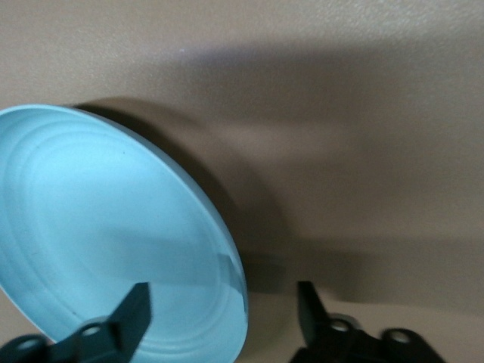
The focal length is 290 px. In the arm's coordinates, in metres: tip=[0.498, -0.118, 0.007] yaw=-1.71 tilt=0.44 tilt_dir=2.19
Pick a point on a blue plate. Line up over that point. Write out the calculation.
Blue plate: pixel (103, 215)
Spot straight below the gripper: (229, 279)
Gap right in the image: about -0.090 m
Gap up in the image: about 0.025 m
Image right, in the arm's axes = (cos(yaw), sin(yaw)) = (cos(-1.71), sin(-1.71)) = (-0.139, -0.990)
Image up, in the arm's axes = (-sin(yaw), cos(yaw)) = (0.990, -0.139)
Move = gap right * image right + gap up * image up = -0.090 * (-0.139, -0.990) + 0.025 * (0.990, -0.139) = (0.037, 0.086) m
Target = tip + move = (0.498, -0.118) + (0.037, 0.086) = (0.535, -0.032) m
Distance to move = sqrt(0.037^2 + 0.086^2) = 0.094 m
Already lined up (within 0.02 m)? 0.094 >= 0.02, so no
